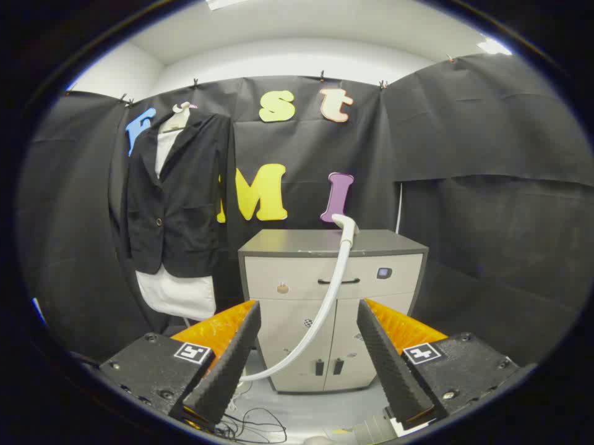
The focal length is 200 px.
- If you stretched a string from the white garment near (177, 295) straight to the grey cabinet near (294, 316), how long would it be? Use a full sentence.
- Between the white garment near (177, 295) and the grey cabinet near (294, 316), the distance is 378 millimetres.
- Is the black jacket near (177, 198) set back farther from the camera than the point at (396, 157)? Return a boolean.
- False
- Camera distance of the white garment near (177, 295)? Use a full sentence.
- Looking through the camera, the white garment near (177, 295) is about 507 millimetres away.
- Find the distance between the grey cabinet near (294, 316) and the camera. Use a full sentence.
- The grey cabinet near (294, 316) is at a depth of 525 millimetres.
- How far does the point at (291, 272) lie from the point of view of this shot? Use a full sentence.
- The z-distance from the camera to the point at (291, 272) is 497 millimetres.
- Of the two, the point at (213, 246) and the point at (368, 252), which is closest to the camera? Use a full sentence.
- Between the point at (213, 246) and the point at (368, 252), the one more in the foreground is the point at (368, 252).
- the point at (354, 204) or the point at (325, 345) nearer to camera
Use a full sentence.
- Between the point at (354, 204) and the point at (325, 345), the one more in the foreground is the point at (325, 345).
